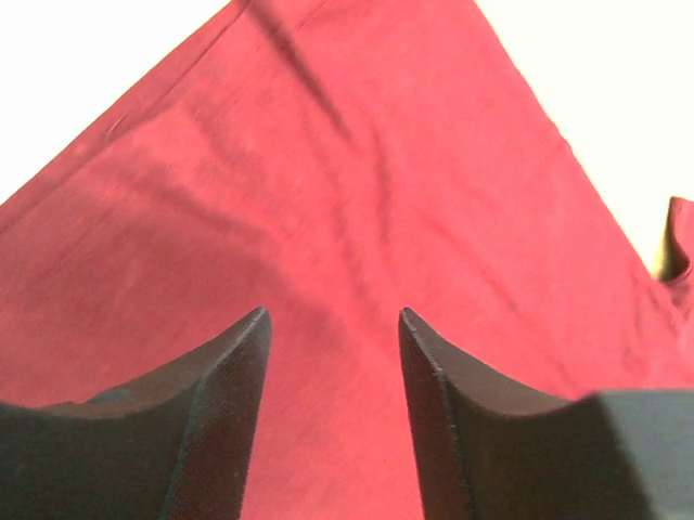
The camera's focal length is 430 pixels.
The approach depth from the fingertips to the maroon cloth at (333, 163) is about 9.4 centimeters.
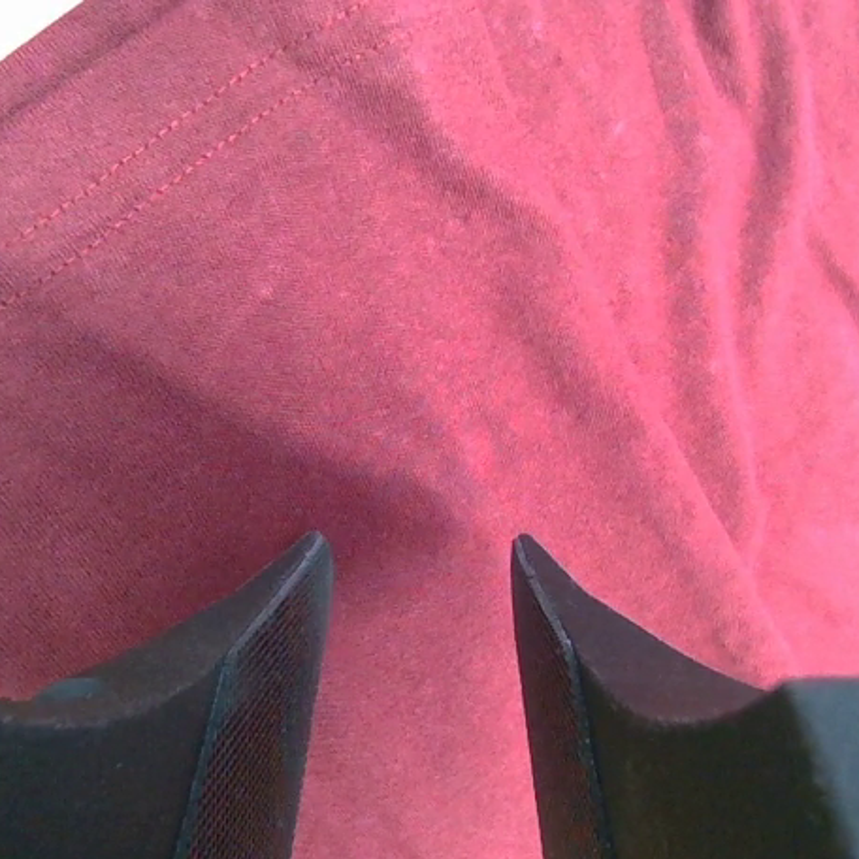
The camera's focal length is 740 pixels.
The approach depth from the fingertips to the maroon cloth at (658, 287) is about 6.3 centimeters.
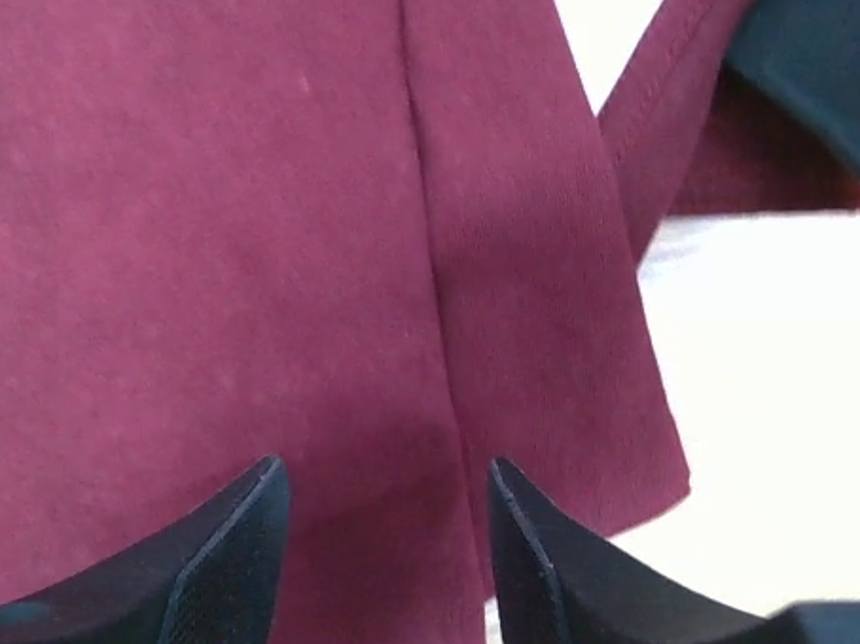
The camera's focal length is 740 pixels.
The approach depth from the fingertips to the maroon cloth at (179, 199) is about 4.0 centimeters.
